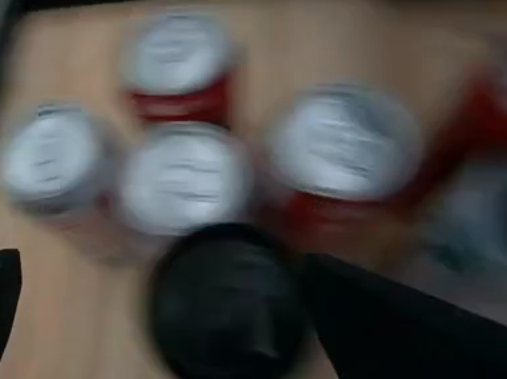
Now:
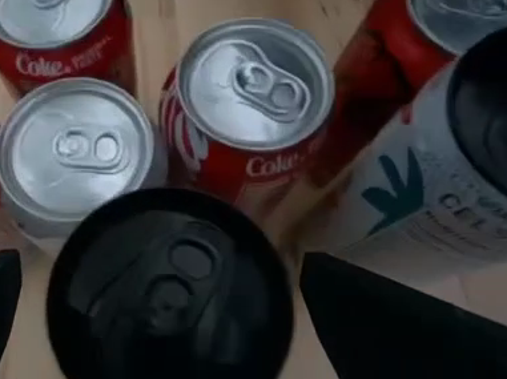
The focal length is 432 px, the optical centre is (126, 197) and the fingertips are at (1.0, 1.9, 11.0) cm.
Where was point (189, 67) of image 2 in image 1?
[284, 121]
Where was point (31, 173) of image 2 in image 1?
[142, 194]
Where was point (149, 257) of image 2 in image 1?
[219, 271]
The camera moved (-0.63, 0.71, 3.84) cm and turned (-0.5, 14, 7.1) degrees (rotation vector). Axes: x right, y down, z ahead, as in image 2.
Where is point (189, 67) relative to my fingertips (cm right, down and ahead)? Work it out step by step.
Same point in image 1: (284, 121)
Lens distortion: small
Without the rotation = (284, 121) rotated by (0.5, -14, -7.1) degrees = (162, 110)
Disparity in y = 110 - 67 = 43 px
Pixels from centre = 110 - 197 = -87 px
Depth = (focal length * move down - pixels from centre * move ahead) / disparity = (432 * 0.71 - (-87) * 3.84) / 43 = (306.72 - (-334.08)) / 43 = 640.8 / 43 = 14.9 cm
Right of the camera = (x - centre x) * depth / focal length = (189 - 126) * 14.9 / 432 = 2.2 cm
Down from the camera = (y - centre y) * depth / focal length = (67 - 197) * 14.9 / 432 = -4.5 cm
Offset = (right, down, depth) - fingertips = (2.2, -4.5, 14.9) - (1.0, 1.9, 11.0) = (1.2, -6.4, 3.9) cm
Is that point where the fingertips would close? no
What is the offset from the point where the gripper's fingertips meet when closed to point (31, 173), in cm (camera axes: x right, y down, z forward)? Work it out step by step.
Same point in image 1: (142, 194)
Lens distortion: small
Without the rotation = (142, 194) rotated by (0.5, -14, -7.1) degrees = (35, 195)
Disparity in y = 195 - 173 = 22 px
Pixels from centre = 195 - 197 = -2 px
Depth = (focal length * move down - pixels from centre * move ahead) / disparity = (432 * 0.71 - (-2) * 3.84) / 22 = (306.72 - (-7.68)) / 22 = 314.4 / 22 = 14.3 cm
Right of the camera = (x - centre x) * depth / focal length = (31 - 126) * 14.3 / 432 = -3.1 cm
Down from the camera = (y - centre y) * depth / focal length = (173 - 197) * 14.3 / 432 = -0.8 cm
Offset = (right, down, depth) - fingertips = (-3.1, -0.8, 14.3) - (1.0, 1.9, 11.0) = (-4.1, -2.7, 3.3) cm
Is that point where the fingertips would close? no
